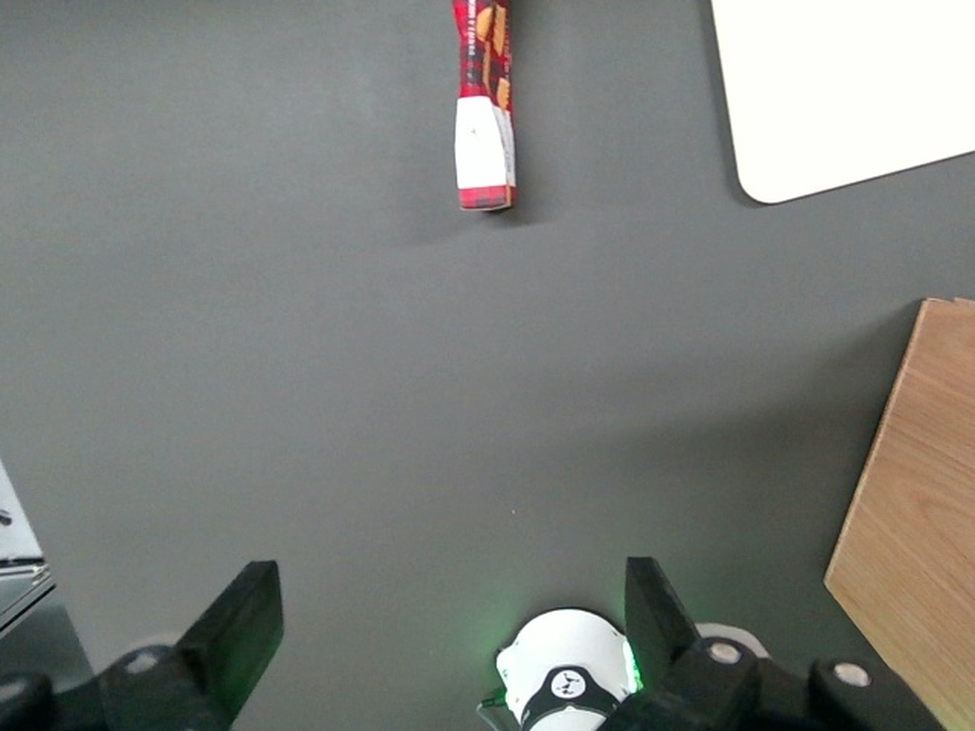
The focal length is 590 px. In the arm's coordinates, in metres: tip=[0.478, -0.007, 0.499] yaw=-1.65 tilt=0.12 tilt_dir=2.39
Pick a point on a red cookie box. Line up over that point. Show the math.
Red cookie box: pixel (486, 108)
Going straight down, the gripper lands at: (511, 303)
Gap right in the image ≈ -0.016 m
Gap up in the image ≈ 0.182 m
Image right, in the arm's axes = (cos(yaw), sin(yaw)) = (cos(-1.65), sin(-1.65)) = (-0.079, -0.997)
Image up, in the arm's axes = (-sin(yaw), cos(yaw)) = (0.997, -0.079)
Move = gap right * image right + gap up * image up = -0.016 * (-0.079, -0.997) + 0.182 * (0.997, -0.079) = (0.183, 0.002) m
Goal = tip + move = (0.478, -0.007) + (0.183, 0.002) = (0.661, -0.005) m
Length of the move = sqrt(0.183^2 + 0.002^2) = 0.183 m
Lined up to begin with (within 0.02 m)? 0.183 >= 0.02, so no
